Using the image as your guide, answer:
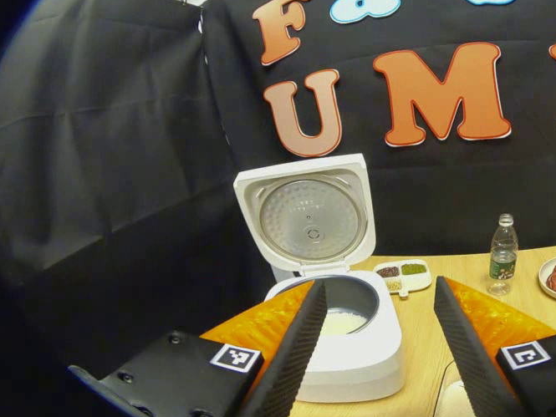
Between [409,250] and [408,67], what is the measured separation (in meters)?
0.68

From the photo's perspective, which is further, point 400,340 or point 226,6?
point 226,6

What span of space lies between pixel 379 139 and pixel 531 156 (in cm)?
46.3

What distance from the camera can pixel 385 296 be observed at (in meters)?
0.43

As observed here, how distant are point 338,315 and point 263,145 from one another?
822 millimetres

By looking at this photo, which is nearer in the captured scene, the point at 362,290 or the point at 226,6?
the point at 362,290

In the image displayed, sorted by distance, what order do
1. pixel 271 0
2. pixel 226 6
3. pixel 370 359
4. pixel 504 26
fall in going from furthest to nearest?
pixel 226 6 > pixel 271 0 > pixel 504 26 > pixel 370 359

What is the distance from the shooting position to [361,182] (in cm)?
44.8

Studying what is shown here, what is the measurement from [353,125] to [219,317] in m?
0.97

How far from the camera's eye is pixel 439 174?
65.4 cm

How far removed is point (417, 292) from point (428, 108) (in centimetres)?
57.9

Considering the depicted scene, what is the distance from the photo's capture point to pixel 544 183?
44.2 cm

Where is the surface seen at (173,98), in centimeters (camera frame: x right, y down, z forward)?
(-45.0, -45.0, 92.1)

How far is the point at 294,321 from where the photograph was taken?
11.0cm

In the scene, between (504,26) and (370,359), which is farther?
(504,26)

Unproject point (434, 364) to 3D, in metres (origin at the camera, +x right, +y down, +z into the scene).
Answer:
(0.245, 0.349, 0.358)

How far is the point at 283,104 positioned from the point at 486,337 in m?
1.01

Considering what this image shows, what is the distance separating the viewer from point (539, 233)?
491 millimetres

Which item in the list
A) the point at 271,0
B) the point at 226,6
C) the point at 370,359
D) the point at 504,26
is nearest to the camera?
the point at 370,359

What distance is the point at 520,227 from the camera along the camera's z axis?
0.54 meters

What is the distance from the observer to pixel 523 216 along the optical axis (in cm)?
52.0

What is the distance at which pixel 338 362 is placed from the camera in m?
0.28

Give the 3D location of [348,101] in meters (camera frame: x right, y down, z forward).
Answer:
(0.204, -0.381, 0.754)
